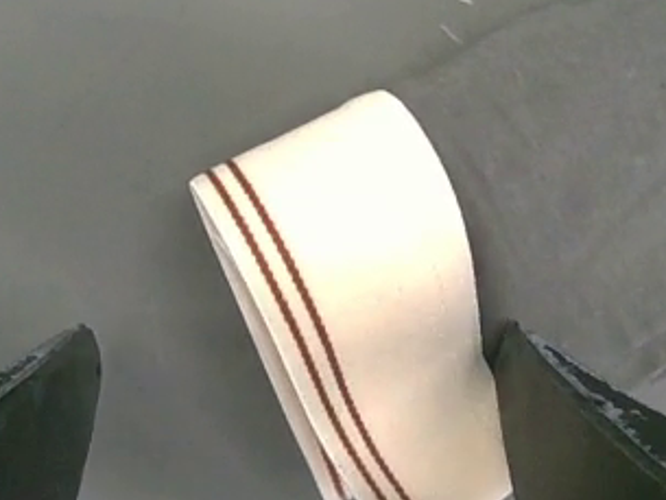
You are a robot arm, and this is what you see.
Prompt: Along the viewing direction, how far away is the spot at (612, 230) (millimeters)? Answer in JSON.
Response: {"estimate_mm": 177}

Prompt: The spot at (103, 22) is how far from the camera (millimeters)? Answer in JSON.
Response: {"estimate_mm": 139}

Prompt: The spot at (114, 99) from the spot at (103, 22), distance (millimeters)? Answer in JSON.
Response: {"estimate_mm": 13}

